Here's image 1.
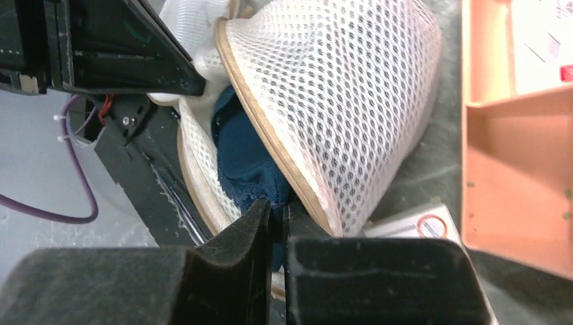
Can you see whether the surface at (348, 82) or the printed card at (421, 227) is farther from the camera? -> printed card at (421, 227)
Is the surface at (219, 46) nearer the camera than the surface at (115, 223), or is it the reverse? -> surface at (219, 46)
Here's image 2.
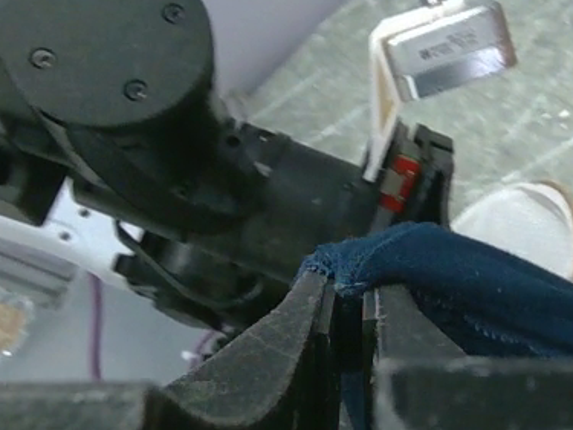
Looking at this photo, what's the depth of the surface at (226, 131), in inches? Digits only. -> 10
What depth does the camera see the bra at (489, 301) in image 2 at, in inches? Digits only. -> 5
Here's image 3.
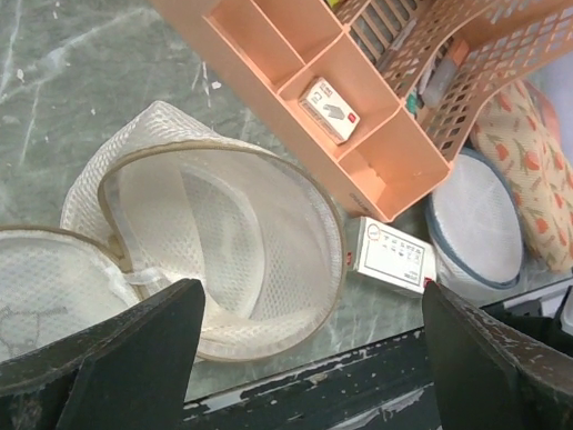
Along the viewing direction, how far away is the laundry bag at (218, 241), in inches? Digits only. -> 14
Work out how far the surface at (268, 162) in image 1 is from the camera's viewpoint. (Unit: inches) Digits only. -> 6
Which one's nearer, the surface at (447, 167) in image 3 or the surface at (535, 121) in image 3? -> surface at (447, 167) in image 3
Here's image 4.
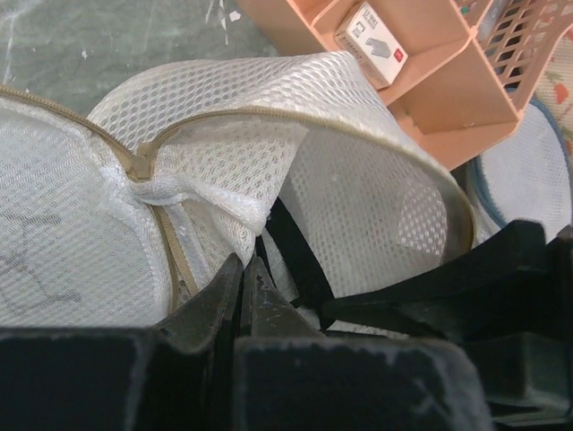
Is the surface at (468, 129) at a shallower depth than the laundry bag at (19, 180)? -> no
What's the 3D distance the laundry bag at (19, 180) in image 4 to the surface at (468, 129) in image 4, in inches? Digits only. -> 13
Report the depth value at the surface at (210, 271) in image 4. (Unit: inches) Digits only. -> 6
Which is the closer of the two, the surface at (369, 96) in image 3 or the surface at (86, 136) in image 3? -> surface at (86, 136) in image 3
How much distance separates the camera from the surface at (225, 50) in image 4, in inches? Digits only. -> 10
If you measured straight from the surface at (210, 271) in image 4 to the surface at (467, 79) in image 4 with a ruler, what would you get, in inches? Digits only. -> 10
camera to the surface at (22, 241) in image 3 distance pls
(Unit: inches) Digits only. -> 13
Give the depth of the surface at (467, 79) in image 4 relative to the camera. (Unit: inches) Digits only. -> 12
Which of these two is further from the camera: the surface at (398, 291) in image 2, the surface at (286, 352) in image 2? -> surface at (398, 291) in image 2
